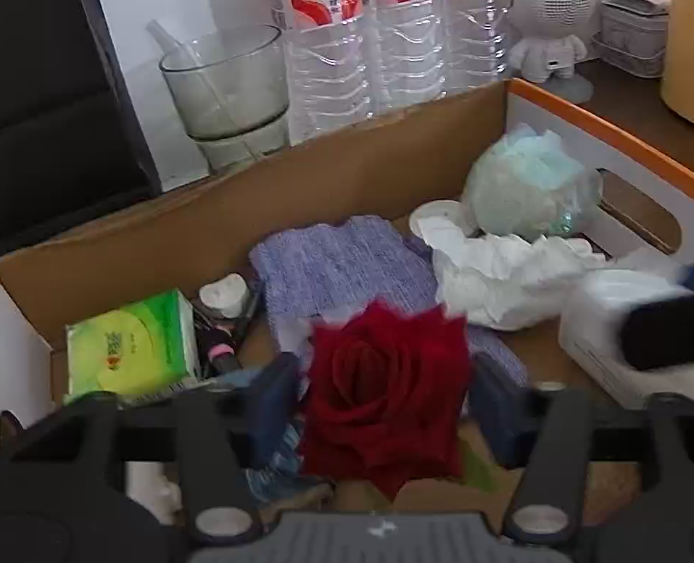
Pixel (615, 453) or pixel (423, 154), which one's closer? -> pixel (615, 453)
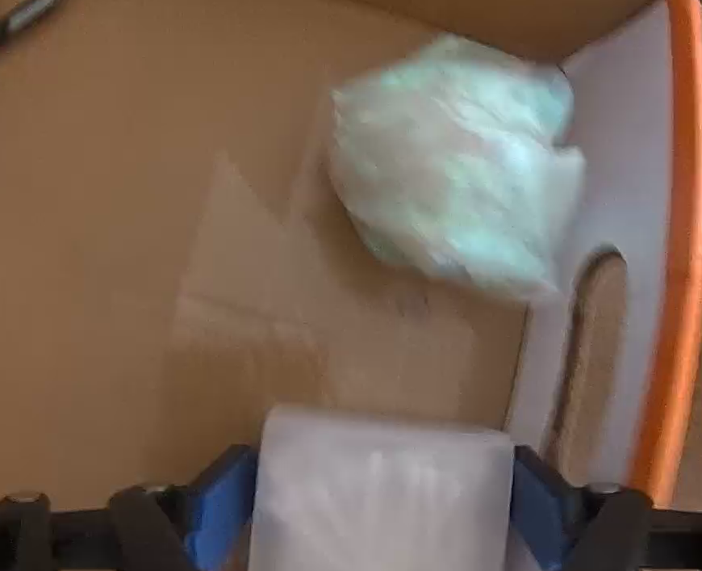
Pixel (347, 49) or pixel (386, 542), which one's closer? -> pixel (386, 542)
